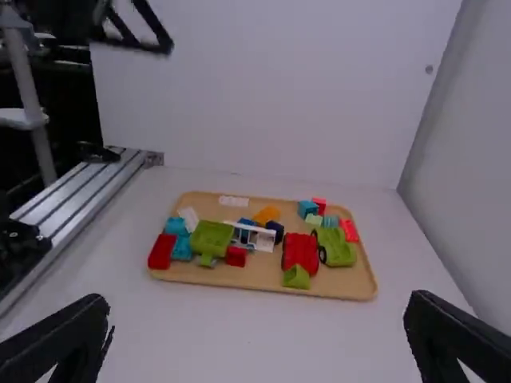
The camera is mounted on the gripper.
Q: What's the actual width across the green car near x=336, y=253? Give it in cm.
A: About 6.9 cm.
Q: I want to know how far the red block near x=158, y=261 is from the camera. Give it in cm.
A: That's 50.1 cm.
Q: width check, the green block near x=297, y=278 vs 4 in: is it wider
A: no
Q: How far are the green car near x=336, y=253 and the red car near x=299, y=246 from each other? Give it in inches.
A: About 2.7 in.
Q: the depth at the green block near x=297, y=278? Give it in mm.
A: Its depth is about 487 mm.
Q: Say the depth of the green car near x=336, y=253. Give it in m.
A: The camera is 0.551 m from the green car near x=336, y=253.
